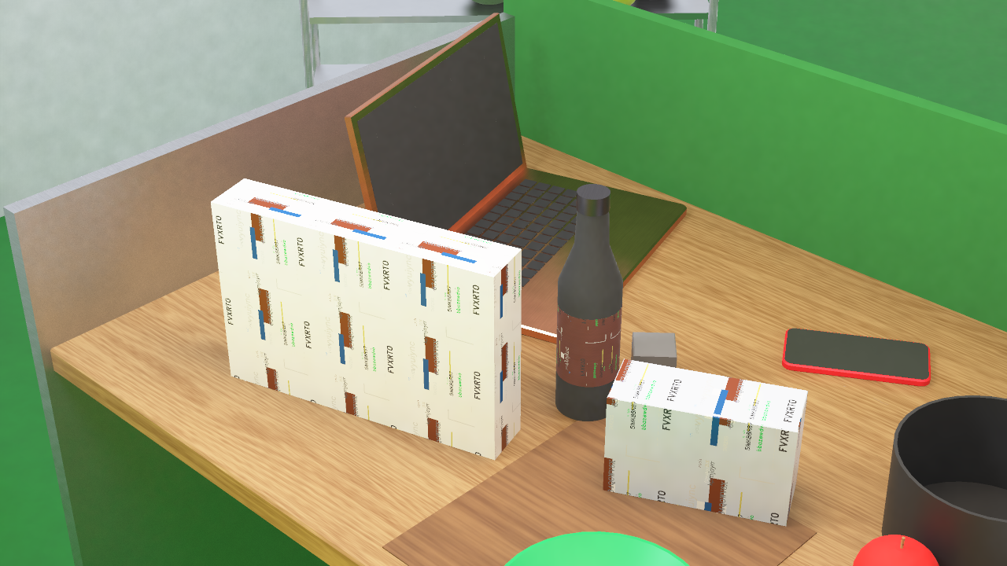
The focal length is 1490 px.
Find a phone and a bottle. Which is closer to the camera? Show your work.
Phone: pixel (857, 357), depth ~ 149.6 cm
Bottle: pixel (588, 312), depth ~ 135.2 cm
Compare the depths: 135.2 < 149.6
Answer: bottle
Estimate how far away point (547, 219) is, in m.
1.73
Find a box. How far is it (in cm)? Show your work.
Position in the image: (703, 441)
Opposite edges: (606, 425), (799, 459)
Size in the image = sqrt((799 - 606)**2 + (459 - 425)**2) = 196 px
Actual size ~ 16.6 cm
Distance from the camera = focal length * actual size / size in the image = 1490 * 16.6 / 196 = 126.2 cm
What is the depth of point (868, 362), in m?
1.49
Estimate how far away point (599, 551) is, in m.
1.24
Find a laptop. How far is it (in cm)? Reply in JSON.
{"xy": [481, 173], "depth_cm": 175.0}
